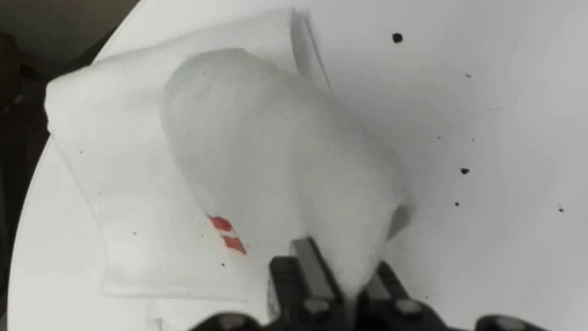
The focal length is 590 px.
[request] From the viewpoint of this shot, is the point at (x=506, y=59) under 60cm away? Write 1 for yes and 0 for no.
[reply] 1
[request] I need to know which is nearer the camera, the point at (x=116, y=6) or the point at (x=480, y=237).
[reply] The point at (x=480, y=237)
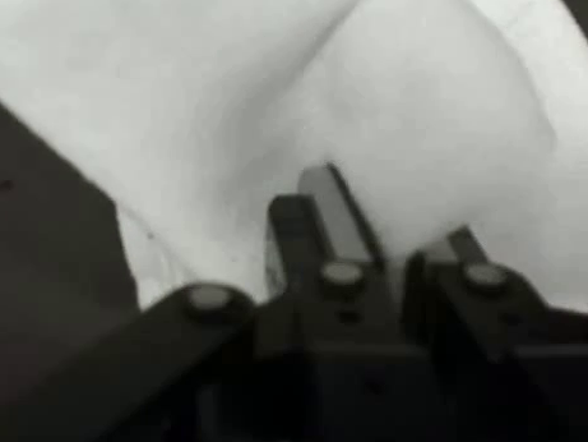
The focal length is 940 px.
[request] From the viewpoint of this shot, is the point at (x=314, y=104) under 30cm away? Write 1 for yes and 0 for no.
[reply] 1
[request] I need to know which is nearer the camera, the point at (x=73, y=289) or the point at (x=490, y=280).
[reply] The point at (x=490, y=280)
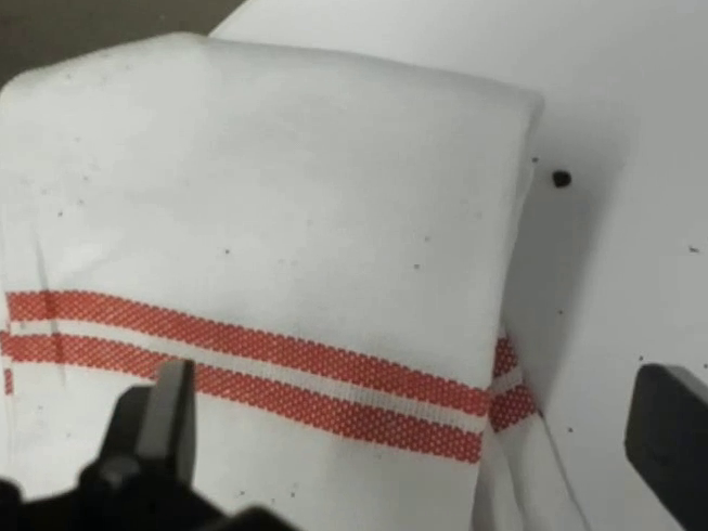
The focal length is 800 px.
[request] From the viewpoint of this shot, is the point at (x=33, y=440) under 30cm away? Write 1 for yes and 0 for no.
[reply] 1
